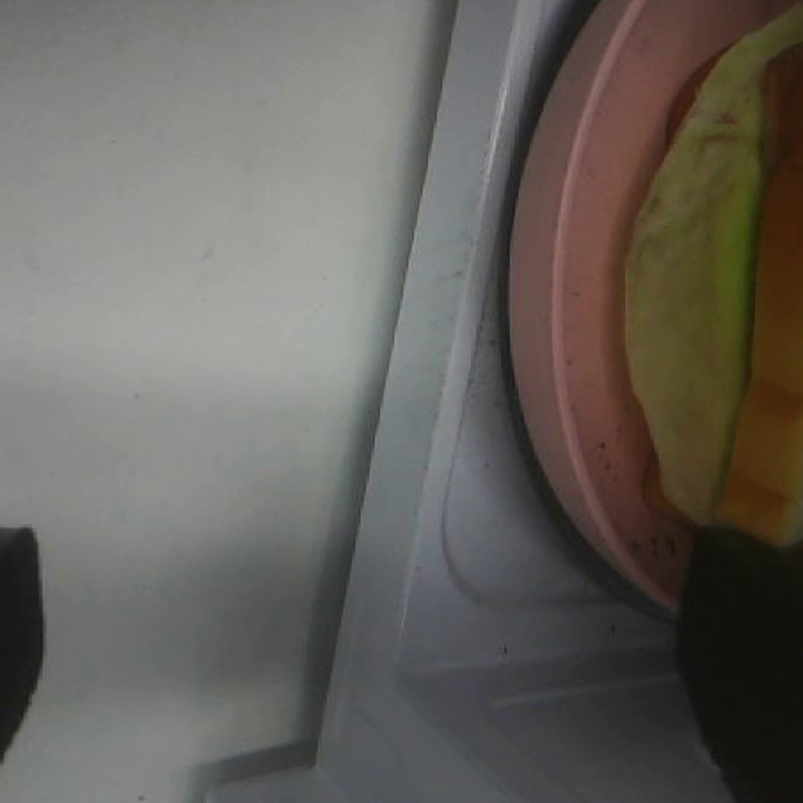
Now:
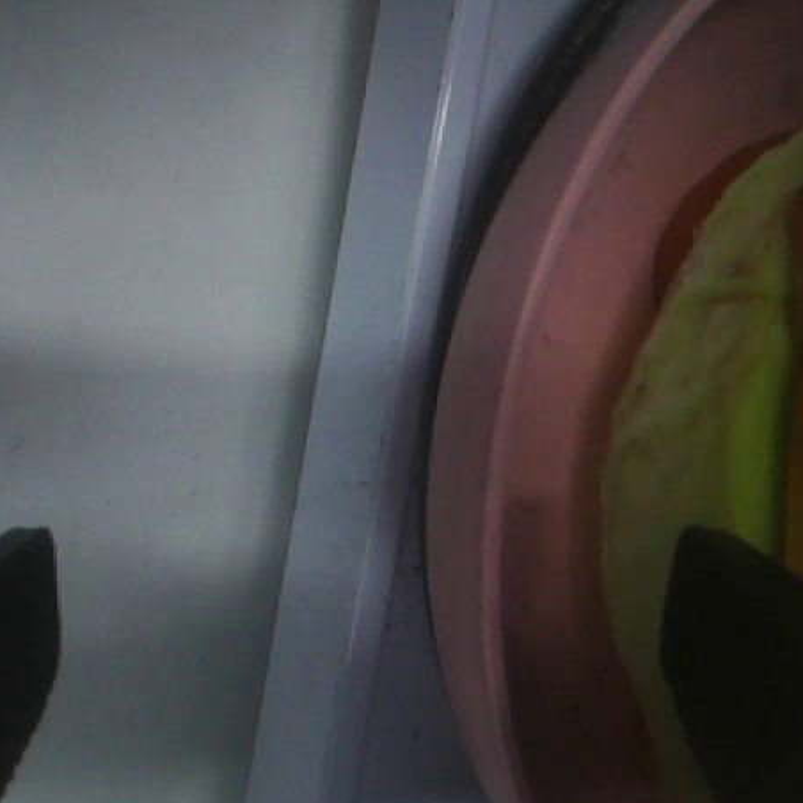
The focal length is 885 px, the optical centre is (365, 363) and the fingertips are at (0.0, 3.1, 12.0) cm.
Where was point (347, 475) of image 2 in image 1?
[444, 272]
